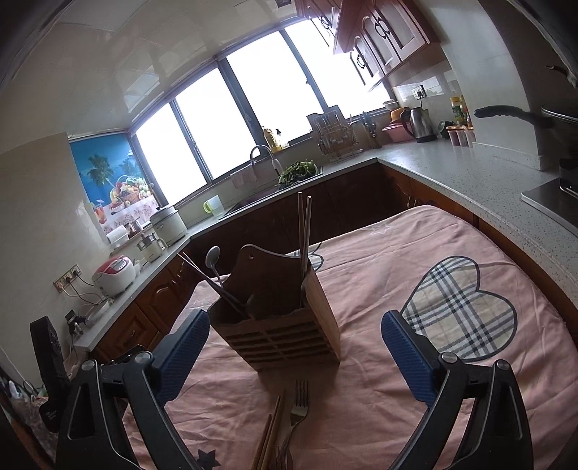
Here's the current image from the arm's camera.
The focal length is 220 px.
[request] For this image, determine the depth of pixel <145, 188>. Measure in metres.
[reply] 2.009 metres
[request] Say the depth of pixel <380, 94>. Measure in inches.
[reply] 60.0 inches
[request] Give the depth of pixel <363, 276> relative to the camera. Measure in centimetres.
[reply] 41.9 centimetres
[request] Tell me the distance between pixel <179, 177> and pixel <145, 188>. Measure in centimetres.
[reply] 42.8 centimetres
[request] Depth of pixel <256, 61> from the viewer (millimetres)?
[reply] 1527 millimetres
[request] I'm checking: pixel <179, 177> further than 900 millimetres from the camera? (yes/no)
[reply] Yes
